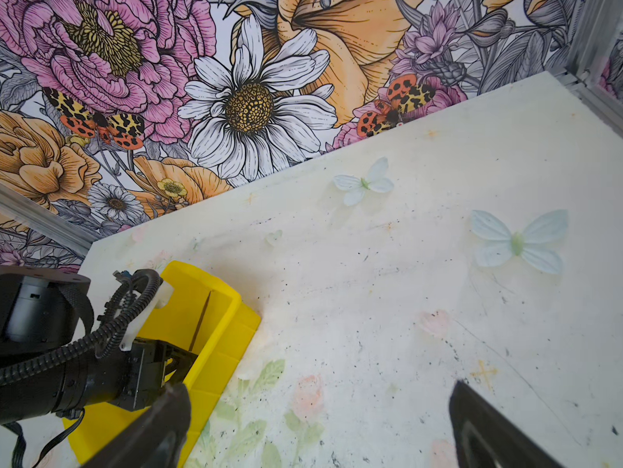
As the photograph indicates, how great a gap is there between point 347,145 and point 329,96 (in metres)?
0.094

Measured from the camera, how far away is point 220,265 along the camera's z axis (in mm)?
502

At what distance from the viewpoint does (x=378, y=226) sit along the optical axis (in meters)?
0.409

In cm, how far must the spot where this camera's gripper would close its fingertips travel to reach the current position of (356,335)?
25.3

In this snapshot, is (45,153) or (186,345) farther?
(45,153)

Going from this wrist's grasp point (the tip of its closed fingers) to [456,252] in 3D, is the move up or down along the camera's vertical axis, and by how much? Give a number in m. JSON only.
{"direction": "up", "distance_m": 0.030}

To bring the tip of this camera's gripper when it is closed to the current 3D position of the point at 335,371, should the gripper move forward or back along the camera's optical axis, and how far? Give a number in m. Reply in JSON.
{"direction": "forward", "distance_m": 0.224}

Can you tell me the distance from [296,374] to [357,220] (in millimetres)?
233

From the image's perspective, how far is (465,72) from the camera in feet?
1.545

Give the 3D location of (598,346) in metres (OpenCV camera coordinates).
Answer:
(0.275, 0.100, 0.237)

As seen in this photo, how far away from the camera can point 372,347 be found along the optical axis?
0.316 m

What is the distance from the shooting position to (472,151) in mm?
418

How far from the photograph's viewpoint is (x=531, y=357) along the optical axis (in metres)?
0.252

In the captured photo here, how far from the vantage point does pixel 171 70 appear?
46.9cm

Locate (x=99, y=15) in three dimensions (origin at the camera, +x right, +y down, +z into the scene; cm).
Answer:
(-31.9, -30.6, 41.7)

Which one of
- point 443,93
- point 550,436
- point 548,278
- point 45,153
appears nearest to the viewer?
point 550,436

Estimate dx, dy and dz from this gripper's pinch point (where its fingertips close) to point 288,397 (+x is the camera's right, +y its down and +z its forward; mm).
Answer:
(-32, 138, 230)

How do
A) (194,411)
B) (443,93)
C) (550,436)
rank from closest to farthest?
(550,436), (194,411), (443,93)

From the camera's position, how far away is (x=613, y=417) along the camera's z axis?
0.691 ft

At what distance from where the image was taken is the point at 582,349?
24.1 cm

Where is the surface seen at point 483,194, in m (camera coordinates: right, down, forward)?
(0.247, -0.052, 0.370)

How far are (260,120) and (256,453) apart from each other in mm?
508

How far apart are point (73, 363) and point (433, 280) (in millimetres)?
400

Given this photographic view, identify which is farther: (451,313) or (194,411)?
(194,411)

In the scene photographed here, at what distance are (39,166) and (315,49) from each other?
65.1cm

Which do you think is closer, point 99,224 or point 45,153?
point 45,153

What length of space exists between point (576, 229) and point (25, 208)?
3.611 feet
